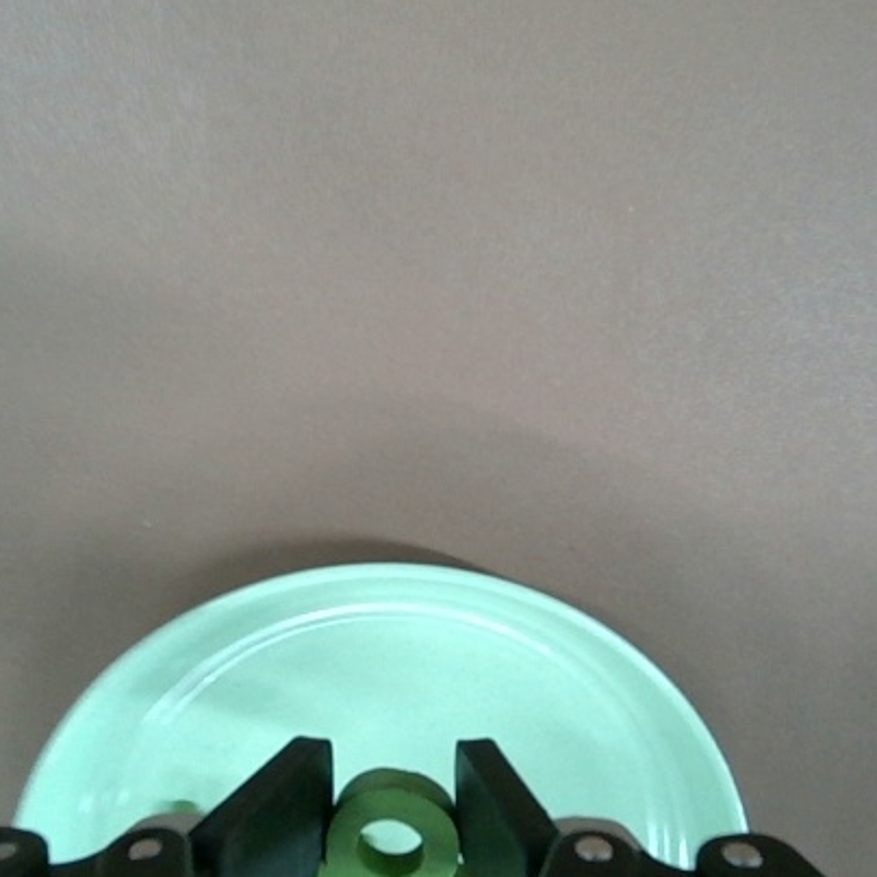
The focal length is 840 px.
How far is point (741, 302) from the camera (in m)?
0.22
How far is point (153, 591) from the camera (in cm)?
23.1
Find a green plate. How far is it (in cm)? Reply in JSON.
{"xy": [398, 663], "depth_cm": 23.2}
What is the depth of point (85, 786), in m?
0.22
